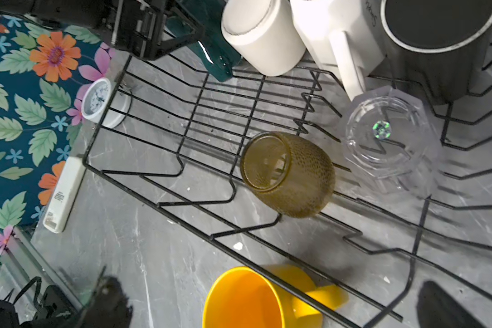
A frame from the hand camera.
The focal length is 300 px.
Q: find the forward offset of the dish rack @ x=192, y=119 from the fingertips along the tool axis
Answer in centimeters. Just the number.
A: 38.3
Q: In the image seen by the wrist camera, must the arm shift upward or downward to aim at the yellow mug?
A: down
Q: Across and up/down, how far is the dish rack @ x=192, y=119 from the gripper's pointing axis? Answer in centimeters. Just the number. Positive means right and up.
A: (-11.8, -13.1)
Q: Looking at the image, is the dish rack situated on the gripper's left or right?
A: left
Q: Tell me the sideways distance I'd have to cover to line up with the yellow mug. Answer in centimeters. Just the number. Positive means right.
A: -0.5
